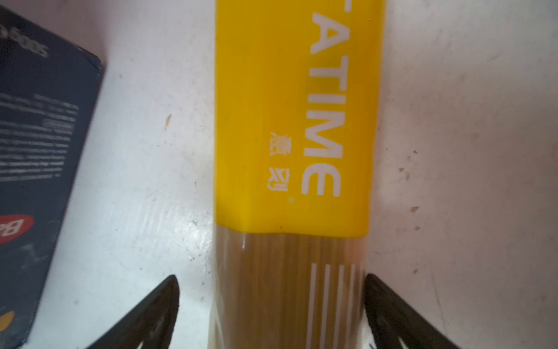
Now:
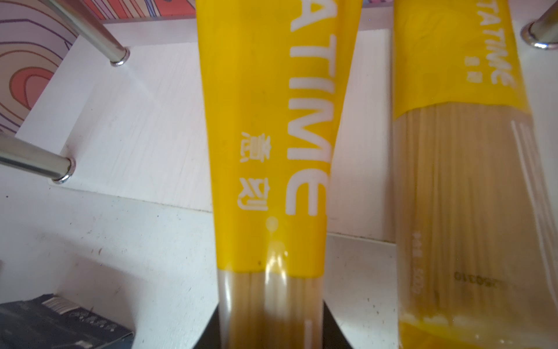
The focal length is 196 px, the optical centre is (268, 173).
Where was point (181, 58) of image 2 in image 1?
out of view
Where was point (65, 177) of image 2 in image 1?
out of view
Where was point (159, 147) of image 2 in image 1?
out of view
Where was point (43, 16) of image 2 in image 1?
out of view
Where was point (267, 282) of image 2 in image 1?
moved
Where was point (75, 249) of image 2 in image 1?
out of view
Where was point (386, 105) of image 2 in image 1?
out of view
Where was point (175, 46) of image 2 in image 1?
out of view
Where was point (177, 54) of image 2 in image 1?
out of view
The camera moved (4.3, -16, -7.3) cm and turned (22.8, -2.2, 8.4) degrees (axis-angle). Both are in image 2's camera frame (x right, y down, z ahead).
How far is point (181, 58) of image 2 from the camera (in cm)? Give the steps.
In image 1: out of view, so can't triangulate
Depth by eye ≈ 24.8 cm
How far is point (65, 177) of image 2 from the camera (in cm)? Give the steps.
In image 1: out of view, so can't triangulate
Depth by eye ≈ 21.9 cm
